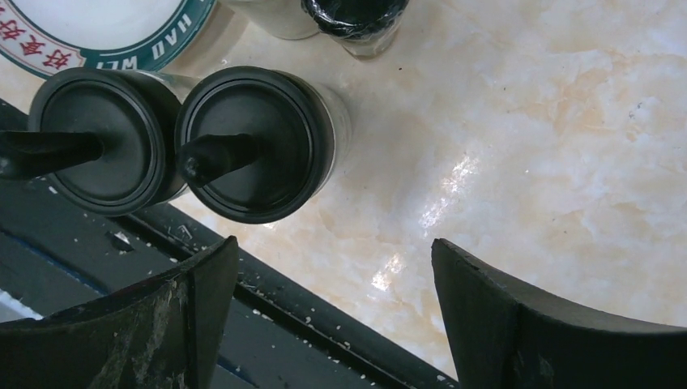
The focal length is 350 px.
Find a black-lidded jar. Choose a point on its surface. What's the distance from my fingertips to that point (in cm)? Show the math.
Where the fingertips would meet: at (334, 245), depth ≈ 14.9 cm
Black-lidded jar: at (263, 123), depth ≈ 13.0 cm
Forward = object depth - fingertip depth = 13.0 - 14.9 = -1.9 cm
Right of the fingertips ≈ -2.6 cm
Down from the fingertips ≈ -4.8 cm
Total distance = √(forward² + right² + down²) = √((-1.9)² + (-2.6)² + (-4.8)²) = 5.8 cm
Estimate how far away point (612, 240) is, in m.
0.235
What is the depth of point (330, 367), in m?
0.281
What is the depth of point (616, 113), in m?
0.216
